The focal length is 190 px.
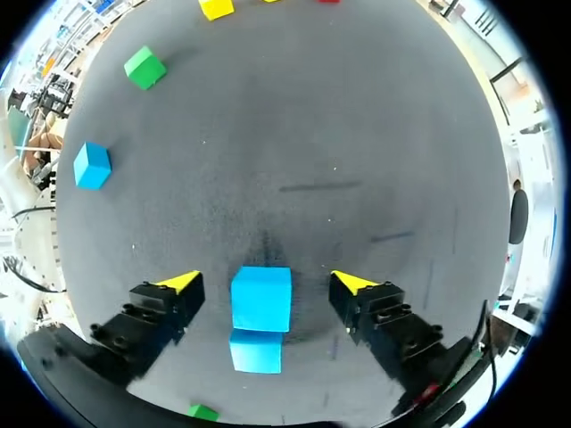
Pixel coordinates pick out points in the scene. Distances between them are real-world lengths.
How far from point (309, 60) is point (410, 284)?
186mm

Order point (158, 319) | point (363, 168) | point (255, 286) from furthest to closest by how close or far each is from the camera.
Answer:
1. point (363, 168)
2. point (255, 286)
3. point (158, 319)

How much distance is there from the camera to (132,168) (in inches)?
4.85

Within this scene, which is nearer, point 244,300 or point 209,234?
point 244,300

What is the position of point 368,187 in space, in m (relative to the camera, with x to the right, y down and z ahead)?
(0.060, -0.012, 0.107)

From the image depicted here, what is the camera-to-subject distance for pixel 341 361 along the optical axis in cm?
10.6

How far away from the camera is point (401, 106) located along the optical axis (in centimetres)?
10.4

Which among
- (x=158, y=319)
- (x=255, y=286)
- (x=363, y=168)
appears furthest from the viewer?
(x=363, y=168)

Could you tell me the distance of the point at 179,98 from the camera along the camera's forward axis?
0.120 m

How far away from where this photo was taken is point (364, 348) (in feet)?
0.342

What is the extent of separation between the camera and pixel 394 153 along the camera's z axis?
0.105m

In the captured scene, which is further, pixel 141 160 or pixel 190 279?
pixel 141 160

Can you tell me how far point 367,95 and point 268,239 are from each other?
0.403ft

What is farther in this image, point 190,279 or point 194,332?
point 194,332

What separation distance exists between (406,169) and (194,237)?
5.93 inches

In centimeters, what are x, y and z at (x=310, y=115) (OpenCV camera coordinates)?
(2.4, -6.0, 11.1)

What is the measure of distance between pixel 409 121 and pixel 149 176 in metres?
0.203

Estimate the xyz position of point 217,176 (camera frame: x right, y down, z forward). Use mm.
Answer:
(-36, -20, 116)

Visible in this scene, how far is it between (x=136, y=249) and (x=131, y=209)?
0.033 meters

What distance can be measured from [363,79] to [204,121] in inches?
4.84

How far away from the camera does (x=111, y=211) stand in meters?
0.125

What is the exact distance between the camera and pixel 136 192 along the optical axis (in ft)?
0.401

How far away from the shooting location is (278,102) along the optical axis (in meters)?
0.113
